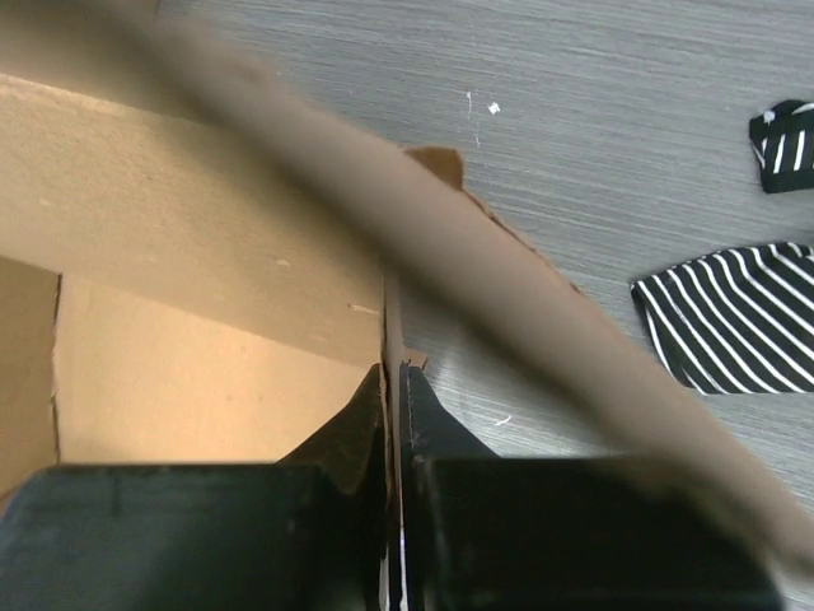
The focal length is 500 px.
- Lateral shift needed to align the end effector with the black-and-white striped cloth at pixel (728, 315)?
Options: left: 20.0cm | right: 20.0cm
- right: 20.0cm
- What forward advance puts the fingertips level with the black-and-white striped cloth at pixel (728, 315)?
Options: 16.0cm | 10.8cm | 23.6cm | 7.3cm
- 10.8cm
